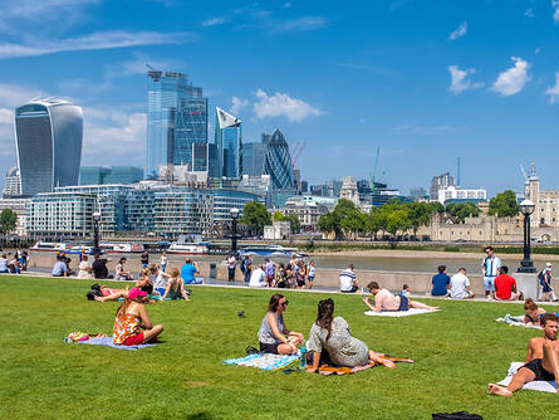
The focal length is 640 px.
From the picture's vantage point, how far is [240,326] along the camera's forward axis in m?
15.0

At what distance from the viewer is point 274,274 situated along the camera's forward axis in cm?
2814

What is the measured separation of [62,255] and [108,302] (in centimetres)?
1329

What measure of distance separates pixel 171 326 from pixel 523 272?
44.3 ft

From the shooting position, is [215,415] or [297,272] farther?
[297,272]

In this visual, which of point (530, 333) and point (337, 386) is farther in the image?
point (530, 333)

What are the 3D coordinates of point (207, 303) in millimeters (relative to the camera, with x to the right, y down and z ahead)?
(-2188, 2884, 19773)

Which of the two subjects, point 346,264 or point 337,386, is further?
point 346,264

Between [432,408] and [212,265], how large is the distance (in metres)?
26.3

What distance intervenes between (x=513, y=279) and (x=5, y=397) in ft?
55.4

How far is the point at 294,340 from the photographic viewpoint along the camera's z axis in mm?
11285

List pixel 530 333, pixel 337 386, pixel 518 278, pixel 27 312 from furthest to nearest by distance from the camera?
pixel 518 278 → pixel 27 312 → pixel 530 333 → pixel 337 386

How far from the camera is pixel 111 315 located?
659 inches

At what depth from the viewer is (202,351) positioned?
464 inches

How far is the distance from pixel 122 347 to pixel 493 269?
14.8 m

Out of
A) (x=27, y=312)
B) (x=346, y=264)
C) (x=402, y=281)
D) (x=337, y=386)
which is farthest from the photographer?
(x=346, y=264)

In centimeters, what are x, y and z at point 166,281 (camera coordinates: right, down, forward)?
(-388, 246, 2227)

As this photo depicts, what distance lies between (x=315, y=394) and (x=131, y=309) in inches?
195

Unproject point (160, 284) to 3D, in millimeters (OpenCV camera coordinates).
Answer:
(-4101, 2590, 22305)

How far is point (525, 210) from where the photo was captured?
23854 millimetres

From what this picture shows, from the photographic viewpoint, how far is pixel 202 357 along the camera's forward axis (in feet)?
36.6

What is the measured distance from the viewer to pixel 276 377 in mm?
9587

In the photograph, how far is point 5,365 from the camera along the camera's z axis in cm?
1028
